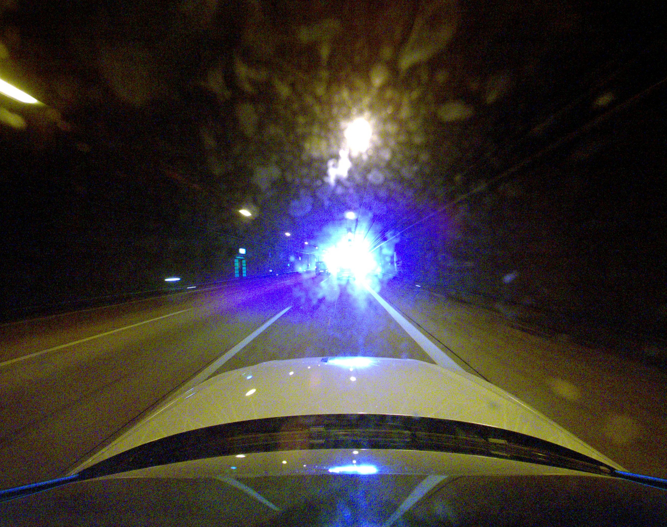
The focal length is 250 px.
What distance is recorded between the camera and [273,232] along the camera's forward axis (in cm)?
2566

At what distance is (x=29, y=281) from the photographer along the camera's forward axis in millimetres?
8607

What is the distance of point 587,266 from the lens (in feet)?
17.7

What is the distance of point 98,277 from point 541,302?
16.6 metres

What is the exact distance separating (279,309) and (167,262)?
1085 centimetres

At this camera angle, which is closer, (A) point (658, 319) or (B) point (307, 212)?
(A) point (658, 319)

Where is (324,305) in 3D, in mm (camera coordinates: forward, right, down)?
(9520, -508, 1622)

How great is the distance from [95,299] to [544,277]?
1650 cm

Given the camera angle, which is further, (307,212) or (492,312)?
(307,212)

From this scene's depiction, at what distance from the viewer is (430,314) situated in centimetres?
752

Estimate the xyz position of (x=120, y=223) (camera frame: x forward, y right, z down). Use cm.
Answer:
(1227, -1069, -187)

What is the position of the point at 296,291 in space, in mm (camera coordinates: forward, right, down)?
(14542, -2451, 1689)

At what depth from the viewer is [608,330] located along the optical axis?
4.92 metres

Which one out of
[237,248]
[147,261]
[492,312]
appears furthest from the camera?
[237,248]

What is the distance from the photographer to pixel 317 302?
10.1 metres

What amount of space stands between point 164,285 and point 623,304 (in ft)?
61.7

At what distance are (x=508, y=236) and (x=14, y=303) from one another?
16.1m

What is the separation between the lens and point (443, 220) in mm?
13015

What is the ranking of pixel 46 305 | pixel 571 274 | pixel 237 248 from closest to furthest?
pixel 571 274
pixel 46 305
pixel 237 248

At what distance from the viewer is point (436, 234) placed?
14.1 meters

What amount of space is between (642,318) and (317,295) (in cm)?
1018

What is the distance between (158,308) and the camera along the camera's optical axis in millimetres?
9190

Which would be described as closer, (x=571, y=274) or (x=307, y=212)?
(x=571, y=274)
